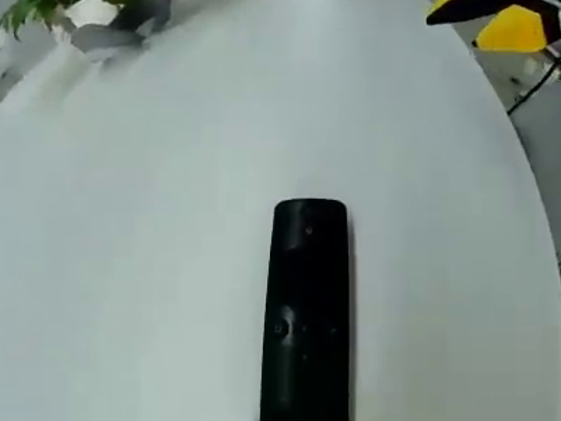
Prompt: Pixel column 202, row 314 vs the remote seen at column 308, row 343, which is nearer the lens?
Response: It's the remote seen at column 308, row 343.

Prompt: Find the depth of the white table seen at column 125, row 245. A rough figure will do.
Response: Estimated at 172 mm.

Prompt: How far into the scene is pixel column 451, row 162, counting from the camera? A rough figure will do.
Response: Roughly 180 mm.

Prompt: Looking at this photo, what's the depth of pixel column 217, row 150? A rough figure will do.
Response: Somewhere near 204 mm.

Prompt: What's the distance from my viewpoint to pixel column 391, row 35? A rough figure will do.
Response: It's about 296 mm away.

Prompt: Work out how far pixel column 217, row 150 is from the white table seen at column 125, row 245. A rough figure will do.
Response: Around 89 mm.

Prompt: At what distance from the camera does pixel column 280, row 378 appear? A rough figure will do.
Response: Its depth is about 100 mm.

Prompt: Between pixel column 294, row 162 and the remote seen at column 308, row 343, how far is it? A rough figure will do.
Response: My estimate is 117 mm.

